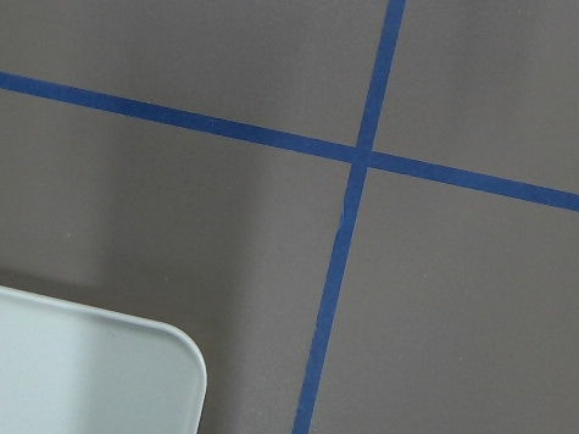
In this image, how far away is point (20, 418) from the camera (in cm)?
35.9

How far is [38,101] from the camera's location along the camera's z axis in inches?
13.57

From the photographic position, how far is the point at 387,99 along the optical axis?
0.339 m

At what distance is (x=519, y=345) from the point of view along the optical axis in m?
0.350

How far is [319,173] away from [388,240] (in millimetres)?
59

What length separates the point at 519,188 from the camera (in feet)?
1.120

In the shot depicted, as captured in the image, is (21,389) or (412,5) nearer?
(412,5)

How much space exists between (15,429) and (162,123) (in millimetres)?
214

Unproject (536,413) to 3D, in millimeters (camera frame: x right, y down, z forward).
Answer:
(154, 122, 354)

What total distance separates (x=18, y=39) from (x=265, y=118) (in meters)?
0.159

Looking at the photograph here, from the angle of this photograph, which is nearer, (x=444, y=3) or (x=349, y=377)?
(x=444, y=3)

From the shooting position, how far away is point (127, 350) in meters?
0.353

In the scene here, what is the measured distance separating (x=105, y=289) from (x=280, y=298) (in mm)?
110

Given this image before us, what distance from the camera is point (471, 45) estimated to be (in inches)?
13.15

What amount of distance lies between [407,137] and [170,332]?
187mm

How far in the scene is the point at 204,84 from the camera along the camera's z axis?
341mm

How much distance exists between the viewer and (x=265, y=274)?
0.350 meters

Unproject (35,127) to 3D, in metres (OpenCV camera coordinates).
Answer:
(-0.157, -0.055, 0.346)

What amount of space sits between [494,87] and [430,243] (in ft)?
0.334

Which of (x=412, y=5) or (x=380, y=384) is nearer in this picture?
(x=412, y=5)

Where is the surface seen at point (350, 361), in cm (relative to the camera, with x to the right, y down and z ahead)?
(3.8, 9.0, 35.4)
